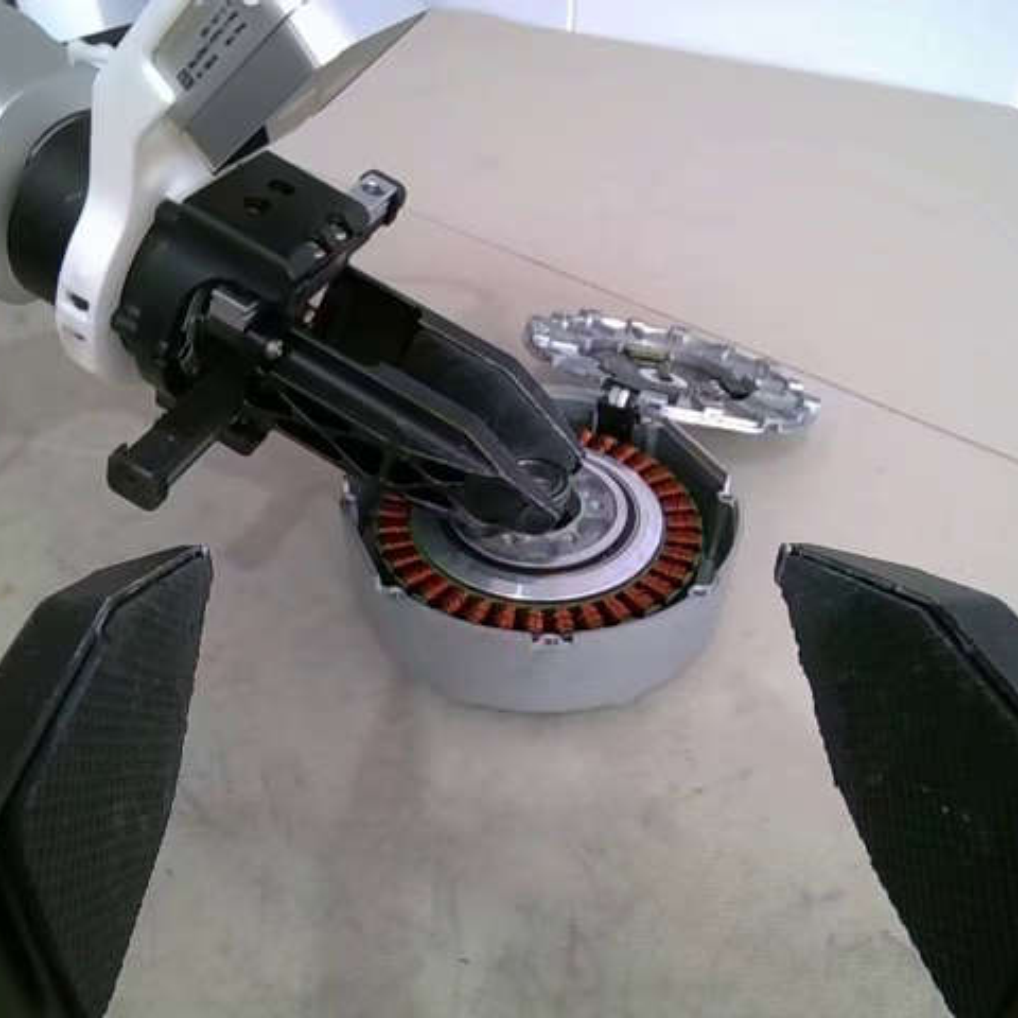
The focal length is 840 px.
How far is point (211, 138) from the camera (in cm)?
15.5
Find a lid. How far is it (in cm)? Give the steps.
Pixel: (669, 372)
Edge pixels: (523, 340), (820, 405)
Apparent size = √((820 - 523)² + (405 - 340)²) = 304 px
Actual size ≈ 9.1 cm
Distance = focal length · actual size / apparent size = 840 · 9.1 / 304 = 25.1 cm
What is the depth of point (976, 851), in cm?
6.7
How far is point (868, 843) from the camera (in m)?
0.083
